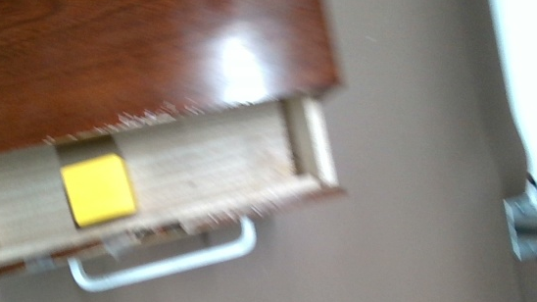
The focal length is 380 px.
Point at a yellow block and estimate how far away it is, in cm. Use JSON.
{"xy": [98, 187], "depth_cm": 32.1}
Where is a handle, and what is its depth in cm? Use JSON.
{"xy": [209, 256], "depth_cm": 34.3}
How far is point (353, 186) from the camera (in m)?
0.519
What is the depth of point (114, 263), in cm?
47.0
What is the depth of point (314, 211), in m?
0.512
